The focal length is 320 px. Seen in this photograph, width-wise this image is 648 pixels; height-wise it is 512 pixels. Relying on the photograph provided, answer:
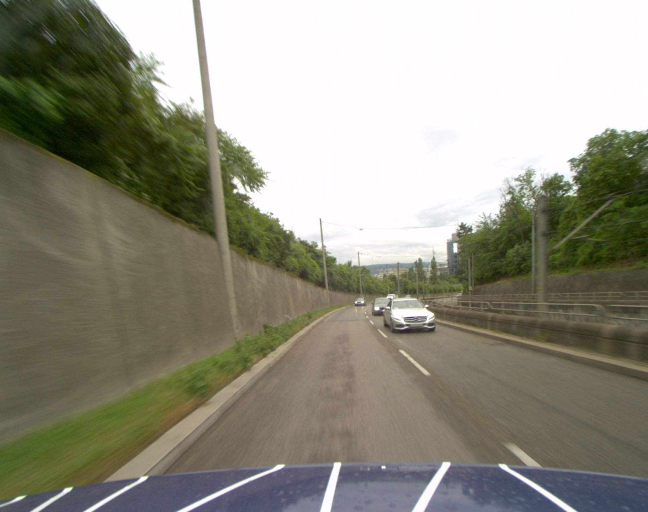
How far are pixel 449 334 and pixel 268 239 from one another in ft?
43.7

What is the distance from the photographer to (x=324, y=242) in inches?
1716

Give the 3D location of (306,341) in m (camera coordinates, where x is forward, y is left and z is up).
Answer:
(12.35, 0.66, -3.37)

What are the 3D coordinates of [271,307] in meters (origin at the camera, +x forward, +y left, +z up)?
(14.50, 2.35, -2.37)

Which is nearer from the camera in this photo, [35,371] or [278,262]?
[35,371]

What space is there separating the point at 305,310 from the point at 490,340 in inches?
638

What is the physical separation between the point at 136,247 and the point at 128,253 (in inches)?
11.0

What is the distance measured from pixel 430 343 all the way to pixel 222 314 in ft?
21.8

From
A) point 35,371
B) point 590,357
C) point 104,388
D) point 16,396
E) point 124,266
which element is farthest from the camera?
point 590,357

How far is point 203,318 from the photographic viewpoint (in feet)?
25.1

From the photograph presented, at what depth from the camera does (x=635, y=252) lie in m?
26.7

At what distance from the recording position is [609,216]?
2890cm

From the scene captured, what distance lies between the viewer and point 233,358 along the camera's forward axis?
22.5 ft

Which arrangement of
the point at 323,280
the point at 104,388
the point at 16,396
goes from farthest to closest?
the point at 323,280 → the point at 104,388 → the point at 16,396

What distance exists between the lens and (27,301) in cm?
361

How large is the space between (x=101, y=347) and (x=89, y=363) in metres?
0.30

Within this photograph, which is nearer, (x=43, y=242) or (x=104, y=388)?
(x=43, y=242)

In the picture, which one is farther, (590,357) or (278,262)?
(278,262)

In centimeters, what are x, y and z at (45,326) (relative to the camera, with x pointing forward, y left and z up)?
(372, 314, -82)

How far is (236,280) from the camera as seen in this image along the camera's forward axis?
422 inches

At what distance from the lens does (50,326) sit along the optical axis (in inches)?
148

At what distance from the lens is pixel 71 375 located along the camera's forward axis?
3.85 m

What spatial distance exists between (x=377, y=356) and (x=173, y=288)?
210 inches
